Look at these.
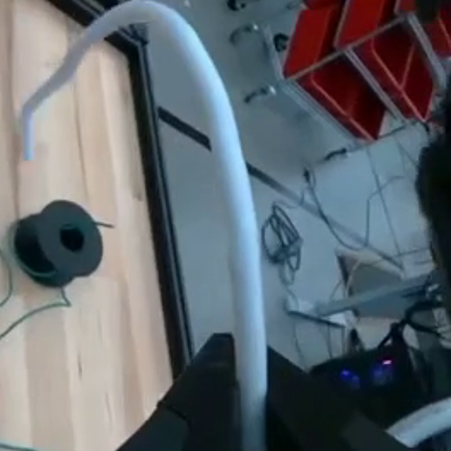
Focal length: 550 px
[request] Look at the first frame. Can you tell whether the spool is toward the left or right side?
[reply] Left.
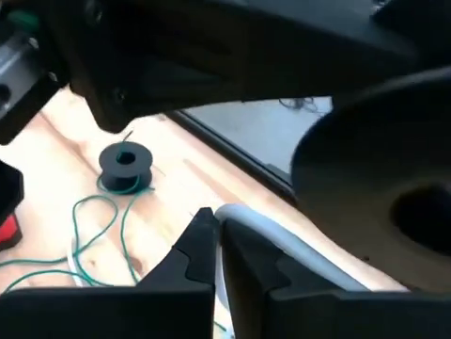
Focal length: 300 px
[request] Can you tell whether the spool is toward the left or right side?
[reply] Left.
